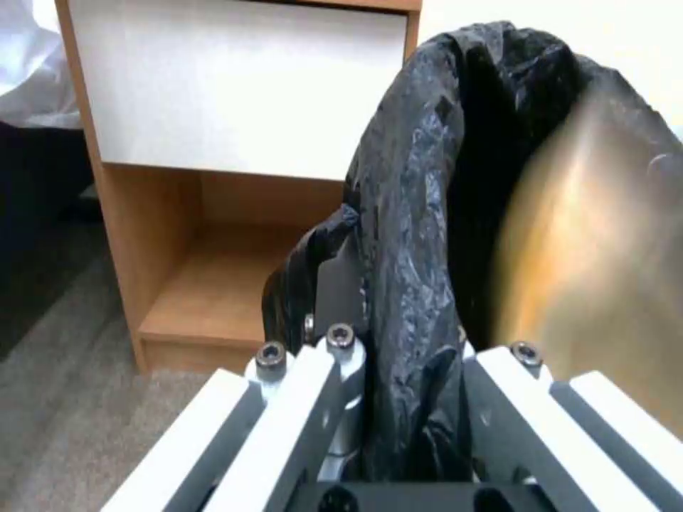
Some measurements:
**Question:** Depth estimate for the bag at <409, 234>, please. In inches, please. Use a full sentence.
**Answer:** The bag at <409, 234> lies at roughly 3.6 in from the camera.

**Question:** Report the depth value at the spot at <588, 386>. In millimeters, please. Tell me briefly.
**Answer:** The depth of the spot at <588, 386> is 76 mm.

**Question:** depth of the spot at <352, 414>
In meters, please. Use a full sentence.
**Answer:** Along the camera's viewing axis, the spot at <352, 414> is 0.090 m out.

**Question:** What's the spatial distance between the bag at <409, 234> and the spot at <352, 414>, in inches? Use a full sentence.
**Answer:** The estimated distance from the spot at <352, 414> to the bag at <409, 234> is 1.5 in.

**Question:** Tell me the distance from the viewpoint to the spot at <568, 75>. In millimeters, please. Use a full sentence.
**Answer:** The estimated depth of the spot at <568, 75> from the camera is 148 mm.

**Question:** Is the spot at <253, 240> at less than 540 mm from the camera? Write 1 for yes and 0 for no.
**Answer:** 0

